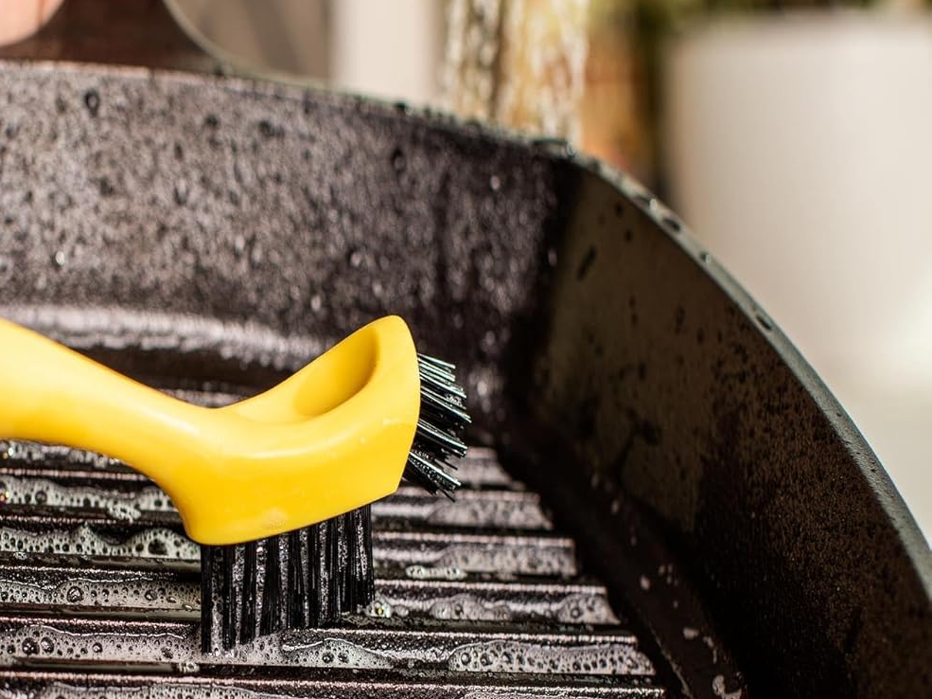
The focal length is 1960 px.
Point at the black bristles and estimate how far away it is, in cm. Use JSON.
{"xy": [330, 545], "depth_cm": 34.5}
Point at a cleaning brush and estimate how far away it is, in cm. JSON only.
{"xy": [207, 457], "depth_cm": 33.0}
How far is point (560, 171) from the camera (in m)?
0.413
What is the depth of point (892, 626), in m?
0.301
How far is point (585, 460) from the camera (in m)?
0.400
